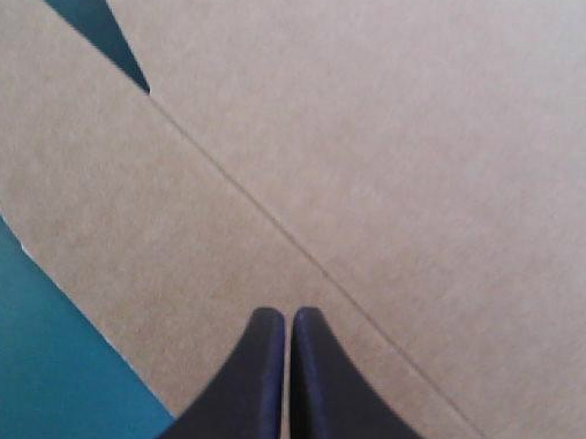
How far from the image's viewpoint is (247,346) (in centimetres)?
10.0

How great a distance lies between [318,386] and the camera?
88 millimetres

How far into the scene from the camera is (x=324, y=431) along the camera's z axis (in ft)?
0.25

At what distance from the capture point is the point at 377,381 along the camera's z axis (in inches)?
6.66

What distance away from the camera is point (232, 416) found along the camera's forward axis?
79 millimetres
